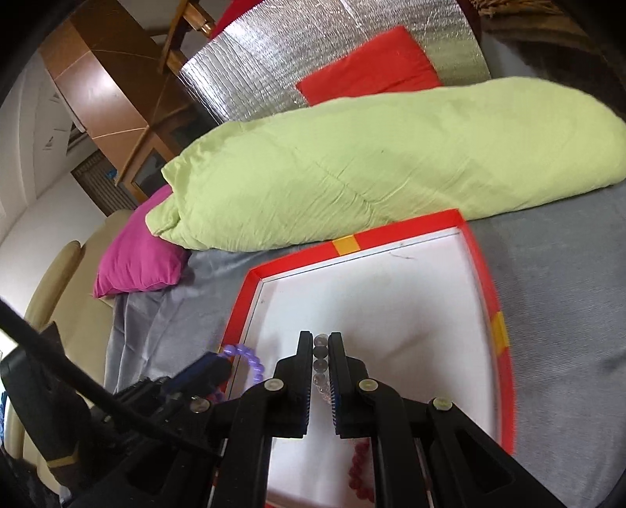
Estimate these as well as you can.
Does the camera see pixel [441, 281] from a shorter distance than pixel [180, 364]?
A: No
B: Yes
B
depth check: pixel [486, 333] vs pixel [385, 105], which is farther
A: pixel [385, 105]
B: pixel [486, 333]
A
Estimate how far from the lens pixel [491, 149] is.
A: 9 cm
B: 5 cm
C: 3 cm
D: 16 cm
D
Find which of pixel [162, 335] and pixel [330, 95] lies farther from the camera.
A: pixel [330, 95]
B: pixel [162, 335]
A
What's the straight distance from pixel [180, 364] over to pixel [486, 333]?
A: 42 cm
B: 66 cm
A
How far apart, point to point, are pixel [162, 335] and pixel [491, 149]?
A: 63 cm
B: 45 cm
A
